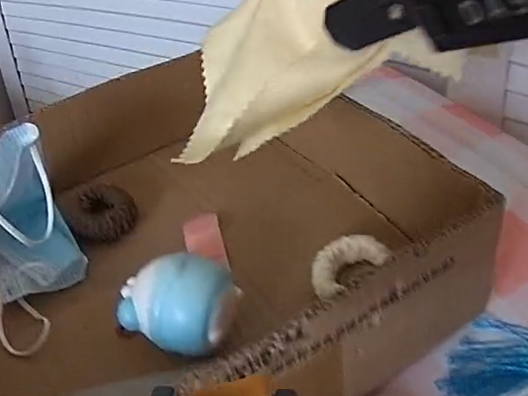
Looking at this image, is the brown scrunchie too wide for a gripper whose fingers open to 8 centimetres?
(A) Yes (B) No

(B) No

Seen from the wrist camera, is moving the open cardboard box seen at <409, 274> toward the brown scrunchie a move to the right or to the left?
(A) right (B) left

(B) left

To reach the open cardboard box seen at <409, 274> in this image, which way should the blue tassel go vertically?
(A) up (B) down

(A) up

